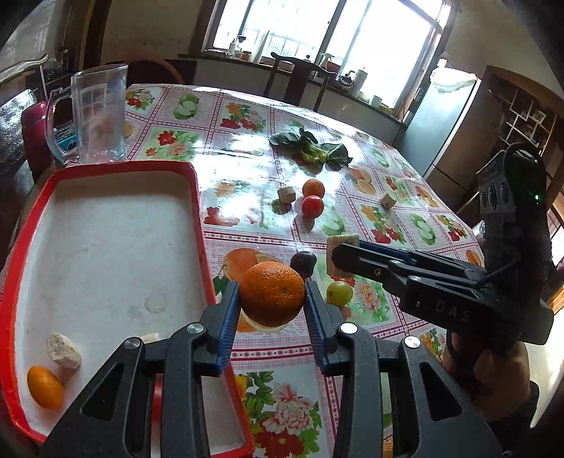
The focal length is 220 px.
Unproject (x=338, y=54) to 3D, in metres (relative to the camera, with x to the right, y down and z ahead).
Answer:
(0.533, -1.408, 1.233)

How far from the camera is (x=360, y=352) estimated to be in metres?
0.063

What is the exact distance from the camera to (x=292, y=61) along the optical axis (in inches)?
44.44

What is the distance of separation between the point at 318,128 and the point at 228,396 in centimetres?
55.7

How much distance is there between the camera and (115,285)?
0.153 metres

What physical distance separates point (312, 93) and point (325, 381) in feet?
5.381

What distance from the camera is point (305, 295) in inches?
4.44

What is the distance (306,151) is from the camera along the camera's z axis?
40.2 cm

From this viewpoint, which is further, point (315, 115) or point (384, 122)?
point (384, 122)

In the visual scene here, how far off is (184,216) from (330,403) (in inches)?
9.49

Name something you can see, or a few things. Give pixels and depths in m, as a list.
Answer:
- red tray [193, 197]: 0.234 m

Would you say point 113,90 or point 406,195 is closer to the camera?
point 113,90

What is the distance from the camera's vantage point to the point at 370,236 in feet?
1.036

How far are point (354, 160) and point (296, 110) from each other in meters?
0.201

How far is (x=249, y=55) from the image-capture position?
3.959ft

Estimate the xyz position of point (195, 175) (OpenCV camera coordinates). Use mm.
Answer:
(-88, -65, 236)

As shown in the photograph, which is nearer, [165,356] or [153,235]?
[165,356]

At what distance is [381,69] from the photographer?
1267mm
